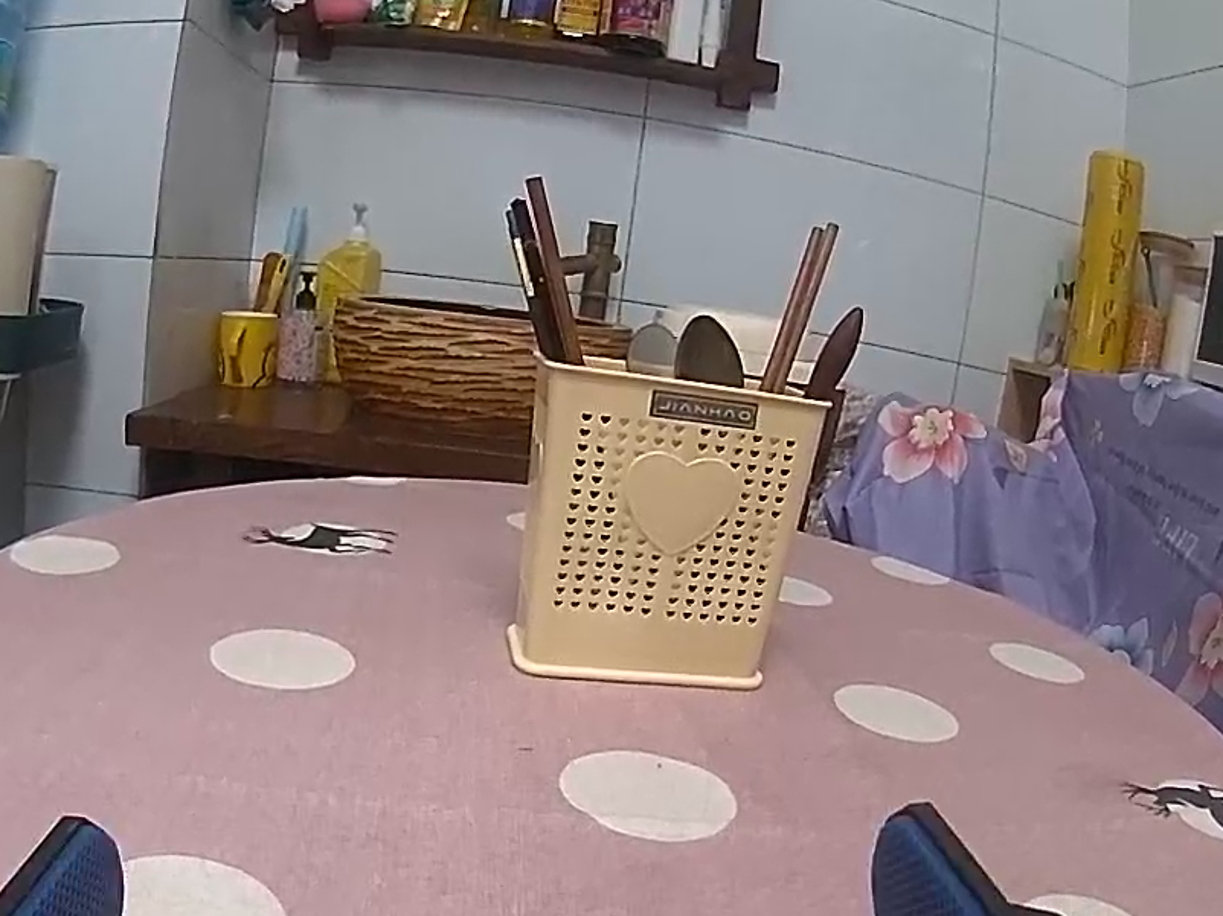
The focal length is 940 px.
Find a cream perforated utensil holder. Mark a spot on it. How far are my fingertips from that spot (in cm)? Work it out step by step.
Where the fingertips would meet: at (494, 794), depth ≈ 13.1 cm
Cream perforated utensil holder: at (664, 547), depth ≈ 45.0 cm
Ahead = object depth - fingertip depth = 45.0 - 13.1 = 31.9 cm
Right of the fingertips ≈ 8.1 cm
Down from the fingertips ≈ -3.6 cm
Straight-line distance = √(ahead² + right² + down²) = √(31.9² + 8.1² + (-3.6)²) = 33.1 cm
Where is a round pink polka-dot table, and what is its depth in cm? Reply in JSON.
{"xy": [435, 903], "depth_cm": 28.3}
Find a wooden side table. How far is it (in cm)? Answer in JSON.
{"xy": [328, 430], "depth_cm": 103.4}
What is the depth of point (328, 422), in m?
1.076
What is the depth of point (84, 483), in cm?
110.9
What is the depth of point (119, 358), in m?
1.065
